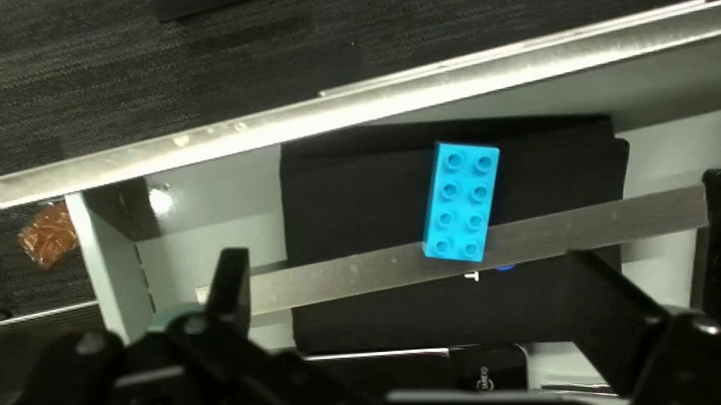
Measuring horizontal pixel position from the image's left edge, is the light-blue studded brick at (461, 202) nearer to that edge than the long metal strip? yes
In a left-right flipped copy of this picture, which side would the light-blue studded brick at (461, 202) be on relative to the long metal strip, right or left? right
